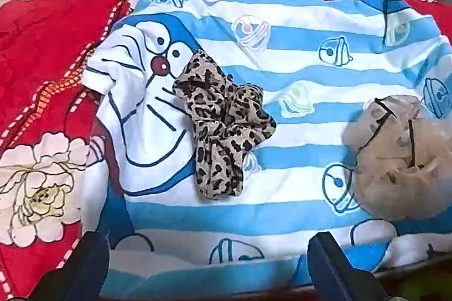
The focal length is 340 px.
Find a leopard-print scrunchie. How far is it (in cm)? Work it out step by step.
Pixel: (227, 114)
Endpoints: (194, 128), (265, 112)
Size in the image = √((265 − 194)² + (128 − 112)²) = 73 px
Actual size ≈ 4.7 cm
Distance = focal length × actual size ÷ size in the image = 340 × 4.7 ÷ 73 = 21.9 cm
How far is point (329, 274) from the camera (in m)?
0.09
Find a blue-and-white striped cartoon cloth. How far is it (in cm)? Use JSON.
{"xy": [322, 58], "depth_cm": 30.6}
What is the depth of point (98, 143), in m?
0.20
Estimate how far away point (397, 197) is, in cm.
19.7
